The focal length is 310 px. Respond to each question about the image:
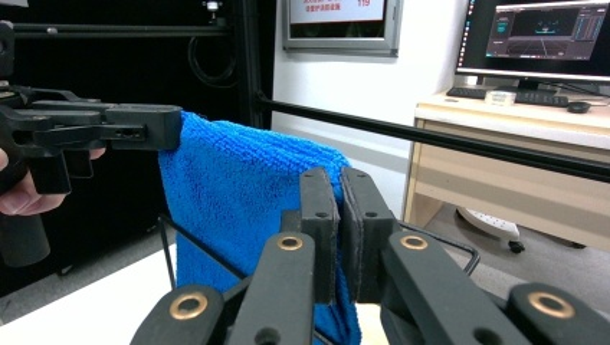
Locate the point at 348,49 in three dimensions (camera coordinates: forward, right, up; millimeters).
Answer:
(1397, 199, 549)

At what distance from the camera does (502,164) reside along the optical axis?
117.6 centimetres

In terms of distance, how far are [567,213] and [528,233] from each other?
2.224ft

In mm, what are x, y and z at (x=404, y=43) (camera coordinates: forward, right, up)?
(1249, 403, 515)

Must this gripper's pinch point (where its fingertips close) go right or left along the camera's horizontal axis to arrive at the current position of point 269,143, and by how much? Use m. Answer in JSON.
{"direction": "left", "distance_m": 0.027}

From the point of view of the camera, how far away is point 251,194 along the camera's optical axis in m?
0.166

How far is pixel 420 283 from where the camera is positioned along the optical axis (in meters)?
0.056

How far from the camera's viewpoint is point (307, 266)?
0.200 ft

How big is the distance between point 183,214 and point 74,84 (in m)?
1.231

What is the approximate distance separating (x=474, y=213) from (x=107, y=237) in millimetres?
1867

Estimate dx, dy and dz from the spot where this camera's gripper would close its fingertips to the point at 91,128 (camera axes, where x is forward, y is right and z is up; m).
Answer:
(0.059, -0.127, 0.031)

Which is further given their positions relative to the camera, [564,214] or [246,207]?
[564,214]

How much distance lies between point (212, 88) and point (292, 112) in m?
0.468

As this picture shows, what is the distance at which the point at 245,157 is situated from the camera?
0.162 meters

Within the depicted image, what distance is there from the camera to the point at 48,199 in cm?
19.7

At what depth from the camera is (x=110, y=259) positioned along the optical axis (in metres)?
1.488

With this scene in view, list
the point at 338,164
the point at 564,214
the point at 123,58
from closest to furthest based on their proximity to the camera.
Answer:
1. the point at 338,164
2. the point at 564,214
3. the point at 123,58

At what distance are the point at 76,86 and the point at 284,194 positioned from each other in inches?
52.13

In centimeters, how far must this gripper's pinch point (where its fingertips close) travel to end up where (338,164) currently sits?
1.8

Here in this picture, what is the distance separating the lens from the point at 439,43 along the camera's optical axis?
1.314 meters

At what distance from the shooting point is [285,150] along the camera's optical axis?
5.85 inches

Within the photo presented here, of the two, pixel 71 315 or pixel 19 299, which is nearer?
pixel 71 315

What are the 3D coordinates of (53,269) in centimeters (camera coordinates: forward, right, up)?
(133.9, -108.2, -42.1)

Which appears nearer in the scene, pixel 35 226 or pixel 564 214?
pixel 35 226

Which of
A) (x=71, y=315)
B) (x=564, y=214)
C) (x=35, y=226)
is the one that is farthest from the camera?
(x=564, y=214)

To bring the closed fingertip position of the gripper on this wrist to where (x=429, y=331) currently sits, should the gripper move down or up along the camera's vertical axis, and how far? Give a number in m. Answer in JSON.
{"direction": "down", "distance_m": 0.020}

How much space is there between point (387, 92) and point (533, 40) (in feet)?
2.073
